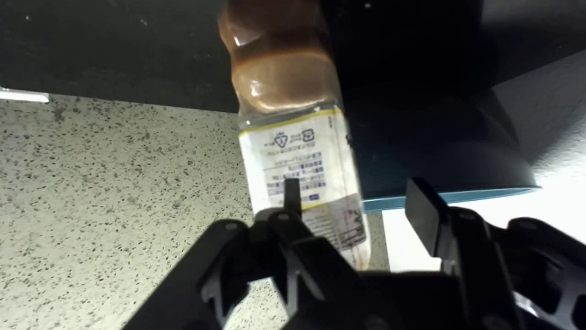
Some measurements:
How far does the surface at (29, 277) lie from the point of view of this shot?
Answer:
It's about 327 mm away.
What's the camera depth reading for the surface at (46, 253)?
Answer:
The depth is 338 mm.
I'm trying to figure out if the surface at (543, 116) or the surface at (288, 284) is closer to the camera. Which?
Answer:
Closer: the surface at (288, 284)
